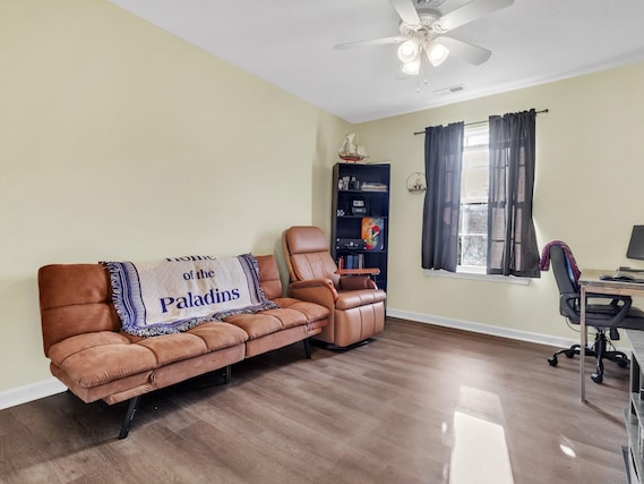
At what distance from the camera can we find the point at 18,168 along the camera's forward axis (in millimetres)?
2035

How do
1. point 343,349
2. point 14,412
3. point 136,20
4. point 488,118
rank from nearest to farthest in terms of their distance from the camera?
point 14,412, point 136,20, point 343,349, point 488,118

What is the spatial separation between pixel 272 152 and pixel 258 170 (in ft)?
0.96

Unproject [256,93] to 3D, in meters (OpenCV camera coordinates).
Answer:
(-0.67, -1.50, 3.46)

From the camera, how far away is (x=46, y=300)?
1.99 meters

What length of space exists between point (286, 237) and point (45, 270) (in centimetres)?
206

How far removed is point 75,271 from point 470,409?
2.62 metres

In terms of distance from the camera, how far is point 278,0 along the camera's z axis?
231 cm

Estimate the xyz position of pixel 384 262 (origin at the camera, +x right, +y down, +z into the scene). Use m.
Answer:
(0.79, 0.26, 4.40)

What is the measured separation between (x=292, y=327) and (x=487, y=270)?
2.32 metres

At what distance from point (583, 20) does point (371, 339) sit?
122 inches

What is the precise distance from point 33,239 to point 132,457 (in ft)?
4.78

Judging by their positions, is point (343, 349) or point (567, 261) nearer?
point (567, 261)

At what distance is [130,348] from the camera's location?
73.3 inches

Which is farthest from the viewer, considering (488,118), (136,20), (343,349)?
(488,118)

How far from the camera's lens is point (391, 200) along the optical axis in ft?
15.0

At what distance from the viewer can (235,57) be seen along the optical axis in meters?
3.09

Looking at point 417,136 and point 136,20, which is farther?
point 417,136

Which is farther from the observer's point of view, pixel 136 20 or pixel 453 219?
pixel 453 219

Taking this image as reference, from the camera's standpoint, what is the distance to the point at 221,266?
9.40 feet

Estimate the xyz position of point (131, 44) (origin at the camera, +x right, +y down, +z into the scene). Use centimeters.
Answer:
(-140, -145, 250)

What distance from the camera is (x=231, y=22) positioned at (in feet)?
8.41

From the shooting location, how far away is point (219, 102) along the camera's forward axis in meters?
3.13
